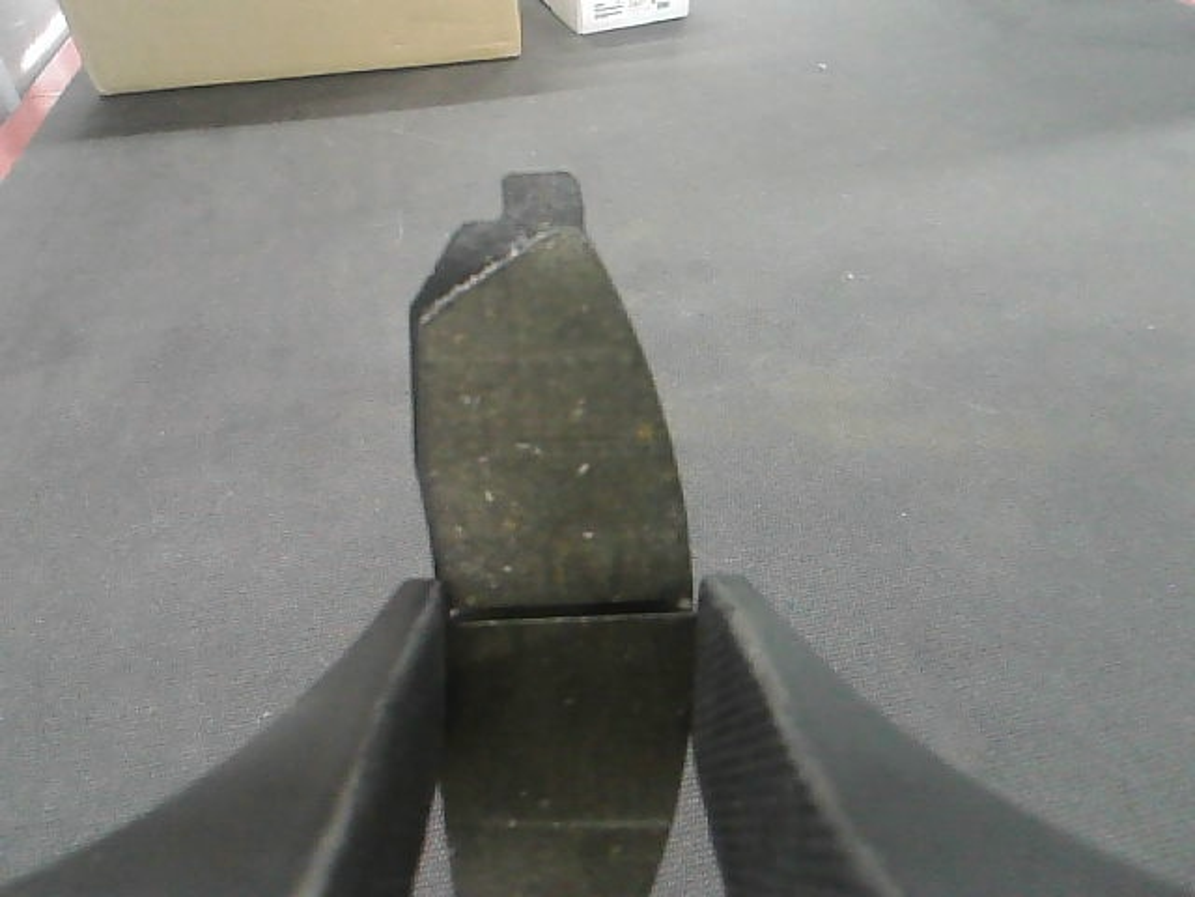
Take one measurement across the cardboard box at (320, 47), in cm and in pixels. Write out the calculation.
True size ~ 45.7 cm
Edge pixels: (77, 47), (521, 47)
Size in pixels = 521 - 77 = 444 px
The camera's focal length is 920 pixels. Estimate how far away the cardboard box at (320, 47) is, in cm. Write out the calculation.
Distance = focal length * true size / size in pixels = 920 * 45.7 / 444 = 94.7 cm
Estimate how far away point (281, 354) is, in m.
0.60
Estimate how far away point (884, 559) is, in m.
0.44
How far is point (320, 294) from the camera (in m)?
0.66
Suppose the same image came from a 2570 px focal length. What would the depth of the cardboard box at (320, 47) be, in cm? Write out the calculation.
Distance = focal length * true size / size in pixels = 2570 * 45.7 / 444 = 264.5 cm
